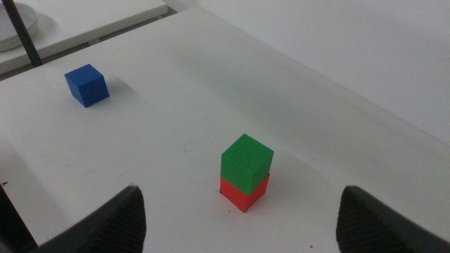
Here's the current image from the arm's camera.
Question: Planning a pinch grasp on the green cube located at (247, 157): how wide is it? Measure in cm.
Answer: roughly 6.5 centimeters

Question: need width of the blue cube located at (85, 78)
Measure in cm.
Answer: roughly 6.9 centimeters

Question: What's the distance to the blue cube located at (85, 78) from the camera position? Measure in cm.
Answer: roughly 59.0 centimeters

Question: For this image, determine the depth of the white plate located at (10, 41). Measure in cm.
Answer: roughly 73.5 centimeters

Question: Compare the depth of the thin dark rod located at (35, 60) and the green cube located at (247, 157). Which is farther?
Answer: the thin dark rod

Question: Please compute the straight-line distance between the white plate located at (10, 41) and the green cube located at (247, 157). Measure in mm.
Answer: roughly 660 millimeters

